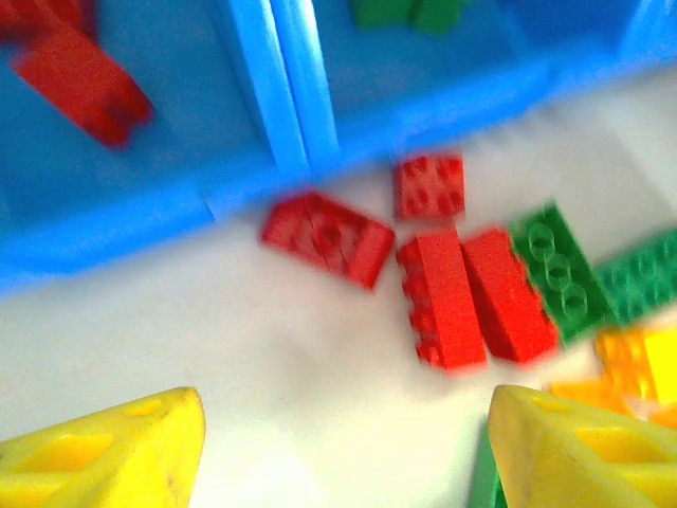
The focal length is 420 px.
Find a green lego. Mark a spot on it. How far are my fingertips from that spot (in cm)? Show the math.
Where the fingertips would meet: at (345, 408), depth ≈ 9.4 cm
Green lego: at (574, 296), depth ≈ 19.8 cm
Ahead = object depth − fingertip depth = 19.8 − 9.4 = 10.4 cm
Right of the fingertips ≈ 11.2 cm
Down from the fingertips ≈ -1.4 cm
Straight-line distance = √(ahead² + right² + down²) = √(10.4² + 11.2² + (-1.4)²) = 15.3 cm
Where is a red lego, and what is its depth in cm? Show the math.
Position in the image: (518, 330)
Edge pixels: (473, 239), (533, 359)
Size in pixels = √((533 − 473)² + (359 − 239)²) = 134 px
True size ≈ 5.9 cm
Depth = focal length × true size / size in pixels = 420 × 5.9 / 134 = 18.5 cm
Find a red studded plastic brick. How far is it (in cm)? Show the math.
Position in the image: (309, 227)
Edge pixels: (272, 210), (385, 259)
Size in pixels = √((385 − 272)² + (259 − 210)²) = 123 px
True size ≈ 5.8 cm
Depth = focal length × true size / size in pixels = 420 × 5.8 / 123 = 19.8 cm
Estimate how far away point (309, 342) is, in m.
0.206
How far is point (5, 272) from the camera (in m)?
0.147
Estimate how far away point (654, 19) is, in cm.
16.6
